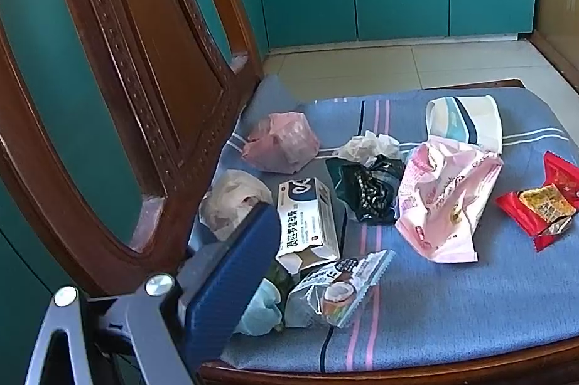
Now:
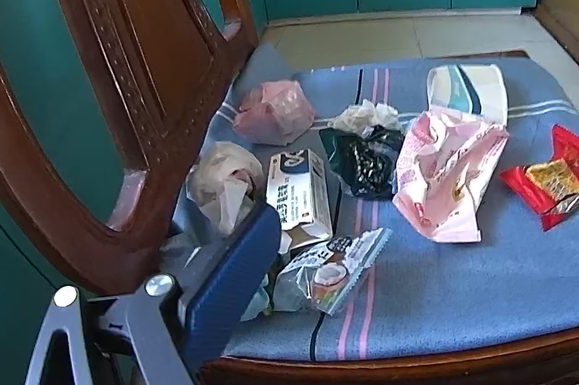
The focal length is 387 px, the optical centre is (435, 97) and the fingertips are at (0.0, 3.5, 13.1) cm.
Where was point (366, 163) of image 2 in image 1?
[370, 190]
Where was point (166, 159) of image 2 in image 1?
[182, 187]
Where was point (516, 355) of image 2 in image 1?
[512, 366]
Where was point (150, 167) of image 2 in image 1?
[168, 194]
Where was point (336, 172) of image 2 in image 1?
[342, 199]
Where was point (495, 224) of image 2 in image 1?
[491, 245]
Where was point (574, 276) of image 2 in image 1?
[566, 293]
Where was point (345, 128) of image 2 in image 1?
[349, 158]
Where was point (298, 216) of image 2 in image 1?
[308, 239]
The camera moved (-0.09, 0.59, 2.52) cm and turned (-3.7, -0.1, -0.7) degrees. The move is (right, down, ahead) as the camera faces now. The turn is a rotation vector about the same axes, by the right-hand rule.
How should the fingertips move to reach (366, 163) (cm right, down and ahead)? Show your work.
Same point in image 1: (370, 190)
Lens distortion: small
With the camera's turn undone = (370, 190) rotated by (3.7, 0.1, 0.7) degrees = (371, 163)
Parallax in x = 371 - 366 = 5 px, too small to triangulate
Depth by eye ~ 32.8 cm
Right of the camera = (x - centre x) * depth / focal length = (366 - 435) * 32.8 / 387 = -5.8 cm
Down from the camera = (y - centre y) * depth / focal length = (163 - 97) * 32.8 / 387 = 5.6 cm
Offset = (right, down, depth) - fingertips = (-5.8, 5.6, 32.8) - (0.0, 3.5, 13.1) = (-5.8, 2.1, 19.7) cm
If I closed now, would that point be between the fingertips? no
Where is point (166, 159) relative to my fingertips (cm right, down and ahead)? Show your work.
Same point in image 1: (182, 187)
Lens distortion: too large to triangulate
Depth by eye ~ 25.6 cm
Right of the camera ~ -21.8 cm
Down from the camera ~ 5.0 cm
Offset = (right, down, depth) - fingertips = (-21.8, 5.0, 25.6) - (0.0, 3.5, 13.1) = (-21.8, 1.5, 12.5) cm
If I closed now, would that point be between the fingertips? no
